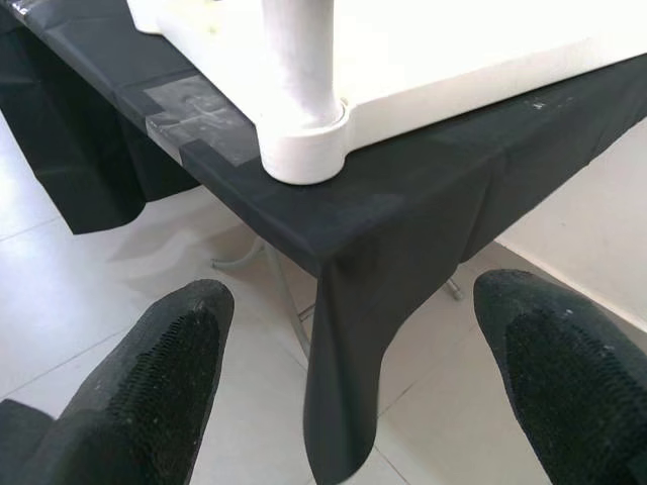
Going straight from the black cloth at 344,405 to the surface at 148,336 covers 234 millimeters.
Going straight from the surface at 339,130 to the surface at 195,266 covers 836 millimeters.
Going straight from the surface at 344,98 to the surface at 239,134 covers 84 millimeters.
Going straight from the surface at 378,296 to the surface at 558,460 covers 206 millimeters.
